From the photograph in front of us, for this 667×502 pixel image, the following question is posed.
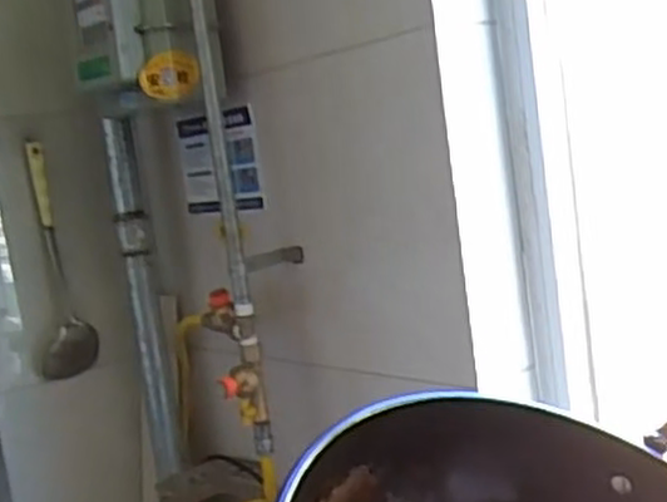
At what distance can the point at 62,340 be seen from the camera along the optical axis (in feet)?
4.377

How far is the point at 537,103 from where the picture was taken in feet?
3.332

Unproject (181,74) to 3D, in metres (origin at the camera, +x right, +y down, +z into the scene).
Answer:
(-0.196, -0.227, 1.133)

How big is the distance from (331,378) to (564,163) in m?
0.403

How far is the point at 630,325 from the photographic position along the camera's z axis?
103.4 centimetres

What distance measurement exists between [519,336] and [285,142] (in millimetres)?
400

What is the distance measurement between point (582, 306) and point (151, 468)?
756 mm

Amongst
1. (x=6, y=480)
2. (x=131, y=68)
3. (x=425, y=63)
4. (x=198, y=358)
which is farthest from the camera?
(x=198, y=358)

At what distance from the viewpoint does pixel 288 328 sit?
115.9 cm

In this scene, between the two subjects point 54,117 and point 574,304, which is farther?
point 54,117

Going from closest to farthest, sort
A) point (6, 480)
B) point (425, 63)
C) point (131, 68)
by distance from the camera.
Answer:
point (425, 63)
point (131, 68)
point (6, 480)

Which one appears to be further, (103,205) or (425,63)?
(103,205)

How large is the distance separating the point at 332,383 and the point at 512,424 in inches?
24.52

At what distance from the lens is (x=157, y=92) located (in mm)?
1120

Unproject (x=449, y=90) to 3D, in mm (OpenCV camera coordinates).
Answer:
(125, -173, 961)

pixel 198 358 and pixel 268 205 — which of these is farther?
pixel 198 358

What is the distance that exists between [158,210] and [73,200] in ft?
0.484

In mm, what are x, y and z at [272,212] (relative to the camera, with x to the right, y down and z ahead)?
(-83, -52, 1208)

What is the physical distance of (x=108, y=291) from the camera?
137.5 cm

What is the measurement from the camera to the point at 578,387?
1042 millimetres

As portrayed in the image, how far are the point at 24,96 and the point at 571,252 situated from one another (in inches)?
32.99

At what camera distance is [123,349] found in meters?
1.407

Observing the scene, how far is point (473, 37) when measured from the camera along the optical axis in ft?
3.267
